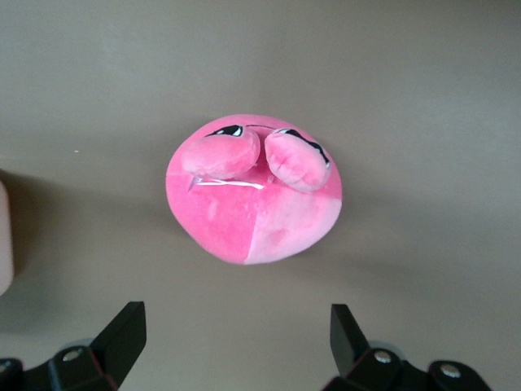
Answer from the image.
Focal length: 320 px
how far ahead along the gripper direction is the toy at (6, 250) Moving straight along its axis, the tool tip reaches the level of the toy at (6, 250) after 26.0 centimeters.
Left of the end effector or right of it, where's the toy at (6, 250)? For alignment with the toy at (6, 250), the direction of travel is left.
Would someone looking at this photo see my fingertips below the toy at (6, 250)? Yes.
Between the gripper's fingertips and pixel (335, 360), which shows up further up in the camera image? The gripper's fingertips are further up in the camera image.
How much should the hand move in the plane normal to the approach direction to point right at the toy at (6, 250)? The in-plane displacement from the gripper axis to the toy at (6, 250) amounts to 33.5 centimeters left and 4.3 centimeters down.
